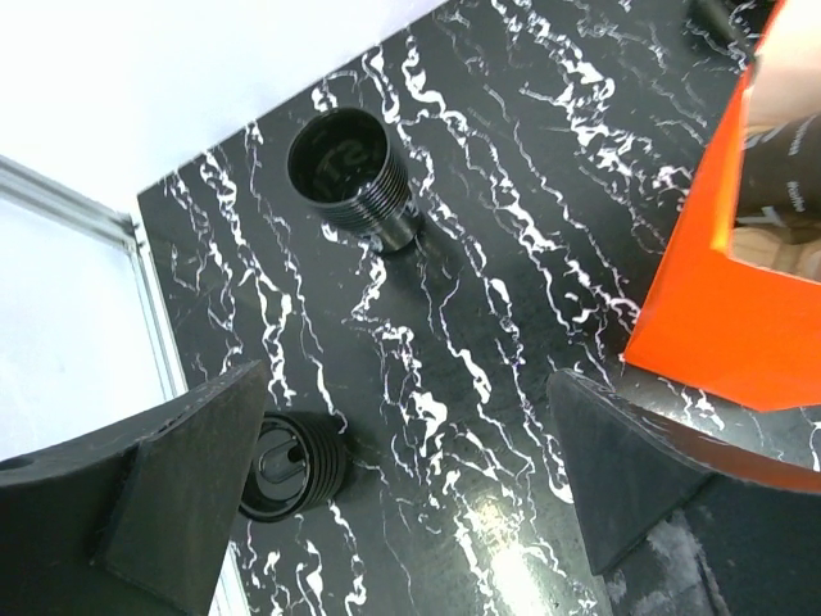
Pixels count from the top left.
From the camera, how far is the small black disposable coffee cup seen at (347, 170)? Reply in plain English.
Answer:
The estimated depth of the small black disposable coffee cup seen at (347, 170) from the camera is 18.3 inches.
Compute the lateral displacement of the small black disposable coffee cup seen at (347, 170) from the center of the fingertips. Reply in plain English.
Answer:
The lateral offset of the small black disposable coffee cup seen at (347, 170) from the gripper fingertips is 2.4 inches to the left.
